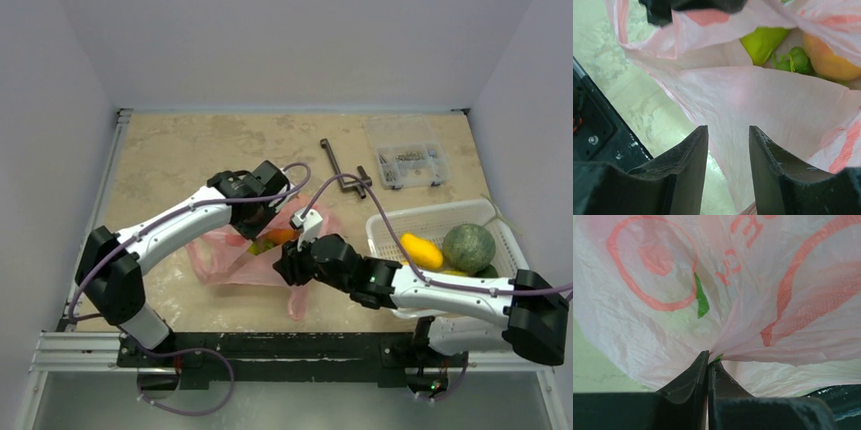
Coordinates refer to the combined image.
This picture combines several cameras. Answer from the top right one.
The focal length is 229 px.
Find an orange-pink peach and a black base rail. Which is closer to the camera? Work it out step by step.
Orange-pink peach: pixel (828, 64), depth ≈ 23.5 cm
Black base rail: pixel (595, 131), depth ≈ 34.7 cm
Depths: 23.5 < 34.7
Closer to the camera: orange-pink peach
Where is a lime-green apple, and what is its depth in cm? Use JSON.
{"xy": [763, 43], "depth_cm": 27.6}
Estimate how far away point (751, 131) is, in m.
0.13
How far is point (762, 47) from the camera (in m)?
0.28
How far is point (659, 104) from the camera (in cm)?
33.4
